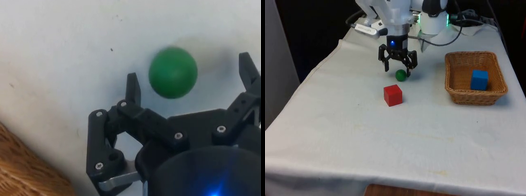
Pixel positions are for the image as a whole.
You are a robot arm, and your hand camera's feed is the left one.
What's the actual width across the small green ball seen at (x=173, y=72)? Answer: 0.041 meters
how far away is the small green ball seen at (x=173, y=72) from the camera in this shot Answer: 0.232 meters
